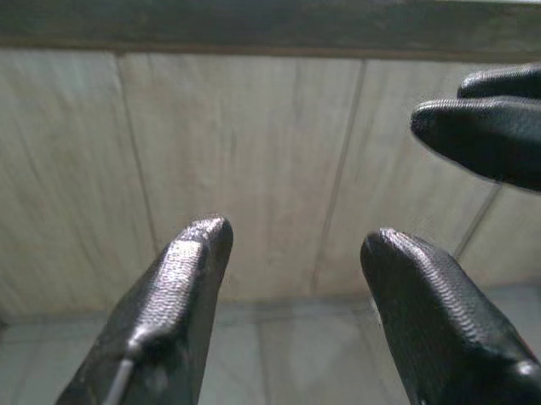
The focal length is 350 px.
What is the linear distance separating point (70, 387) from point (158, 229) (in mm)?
696

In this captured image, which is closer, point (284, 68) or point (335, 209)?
point (284, 68)

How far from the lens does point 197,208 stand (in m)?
0.695

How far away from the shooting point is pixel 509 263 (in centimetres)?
99.1

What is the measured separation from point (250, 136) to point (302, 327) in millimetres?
568

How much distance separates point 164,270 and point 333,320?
0.945 m

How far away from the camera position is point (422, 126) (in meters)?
0.139

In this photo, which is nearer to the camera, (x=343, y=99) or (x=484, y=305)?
(x=484, y=305)

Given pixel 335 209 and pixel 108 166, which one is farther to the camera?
pixel 335 209

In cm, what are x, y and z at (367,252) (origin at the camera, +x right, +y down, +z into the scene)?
(2.9, 1.5, 10.3)

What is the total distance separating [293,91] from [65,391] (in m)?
0.550

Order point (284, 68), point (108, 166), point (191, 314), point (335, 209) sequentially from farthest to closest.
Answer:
point (335, 209) → point (108, 166) → point (284, 68) → point (191, 314)

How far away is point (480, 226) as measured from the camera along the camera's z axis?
86.2 centimetres

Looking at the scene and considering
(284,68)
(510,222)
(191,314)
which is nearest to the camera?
(191,314)

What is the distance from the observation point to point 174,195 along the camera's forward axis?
666 mm

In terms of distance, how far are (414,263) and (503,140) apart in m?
0.070

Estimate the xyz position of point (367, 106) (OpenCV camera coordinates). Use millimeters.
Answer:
(168, -166, 592)

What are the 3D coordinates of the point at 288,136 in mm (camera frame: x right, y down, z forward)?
(32, -117, 611)

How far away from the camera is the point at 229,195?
2.243 ft

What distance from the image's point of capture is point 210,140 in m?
0.597

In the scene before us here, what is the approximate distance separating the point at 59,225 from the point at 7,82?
0.956 feet

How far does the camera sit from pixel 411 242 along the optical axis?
3.28 inches

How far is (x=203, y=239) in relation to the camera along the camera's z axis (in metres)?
0.081
